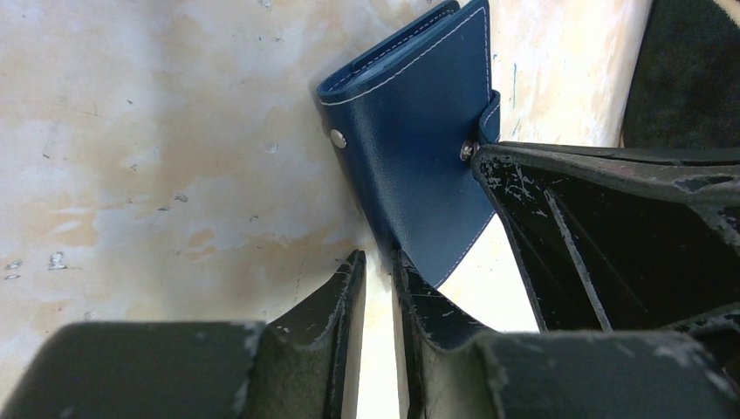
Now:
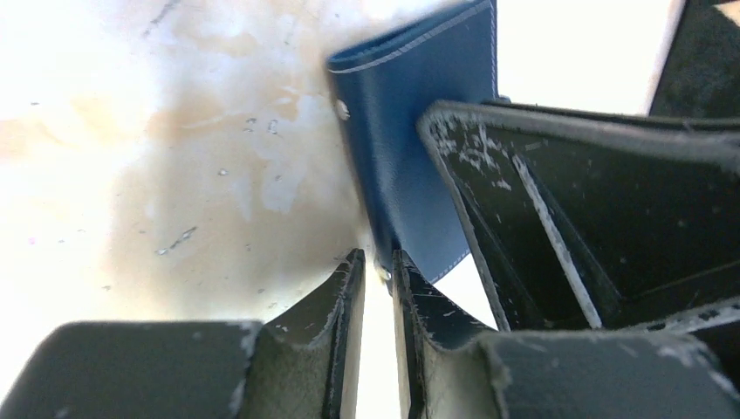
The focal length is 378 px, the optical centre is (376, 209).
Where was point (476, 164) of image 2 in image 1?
moved
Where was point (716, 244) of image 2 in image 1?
moved
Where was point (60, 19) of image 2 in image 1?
out of view
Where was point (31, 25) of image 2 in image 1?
out of view
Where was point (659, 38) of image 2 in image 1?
[630, 22]
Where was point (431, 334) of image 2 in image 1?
on the gripper
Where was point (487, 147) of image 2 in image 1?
moved
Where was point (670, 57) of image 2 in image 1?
[646, 39]
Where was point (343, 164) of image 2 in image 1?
[193, 270]
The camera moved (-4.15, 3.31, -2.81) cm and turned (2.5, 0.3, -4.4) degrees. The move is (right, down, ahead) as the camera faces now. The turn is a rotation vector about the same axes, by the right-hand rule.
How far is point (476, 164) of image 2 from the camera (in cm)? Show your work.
In image 1: it moved, so can't triangulate
Estimated depth ≈ 11.4 cm
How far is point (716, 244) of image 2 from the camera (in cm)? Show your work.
In image 1: it moved, so can't triangulate
Estimated depth ≈ 7.7 cm
